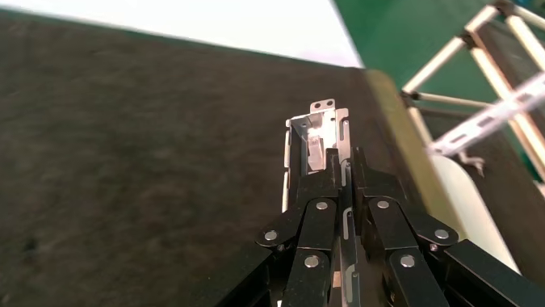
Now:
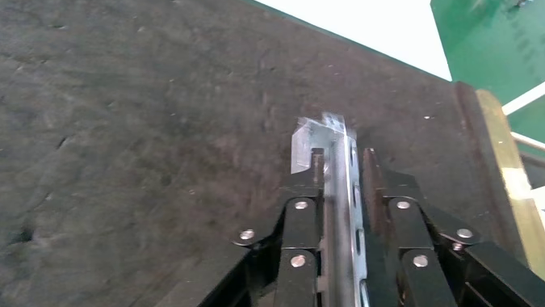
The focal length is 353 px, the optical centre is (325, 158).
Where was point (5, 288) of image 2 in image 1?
[28, 280]
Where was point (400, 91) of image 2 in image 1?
[300, 85]
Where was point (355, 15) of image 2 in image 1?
[262, 21]
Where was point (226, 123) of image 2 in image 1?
[161, 139]
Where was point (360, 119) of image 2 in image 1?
[269, 116]
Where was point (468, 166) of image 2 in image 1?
[366, 133]
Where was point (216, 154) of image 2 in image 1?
[158, 164]
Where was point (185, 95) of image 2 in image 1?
[124, 125]
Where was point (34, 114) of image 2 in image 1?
[12, 162]
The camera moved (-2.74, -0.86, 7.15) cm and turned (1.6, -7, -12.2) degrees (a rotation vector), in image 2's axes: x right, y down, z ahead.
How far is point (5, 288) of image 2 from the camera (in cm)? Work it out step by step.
Same point in image 1: (28, 280)
Lens distortion: small
Without the rotation = (28, 280) rotated by (-1.6, 7, 12.2) degrees = (75, 223)
Parallax in x = 75 - 5 = 70 px
Pixels from centre = 75 - 325 = -250 px
Depth = (focal length * move right - pixels from centre * move ahead) / parallax = (353 * (-2.74) - (-250) * 7.15) / 70 = (-967.22 - (-1787.5)) / 70 = 820.28 / 70 = 11.7 cm
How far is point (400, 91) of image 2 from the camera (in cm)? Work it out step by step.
Same point in image 1: (300, 85)
Lens distortion: small
Without the rotation = (300, 85) rotated by (-1.6, 7, 12.2) degrees = (358, 96)
Parallax in x = 358 - 400 = -42 px
Pixels from centre = 358 - 325 = 33 px
Depth = (focal length * move right - pixels from centre * move ahead) / parallax = (353 * (-2.74) - 33 * 7.15) / (-42) = (-967.22 - 235.95) / (-42) = -1203.17 / (-42) = 28.6 cm
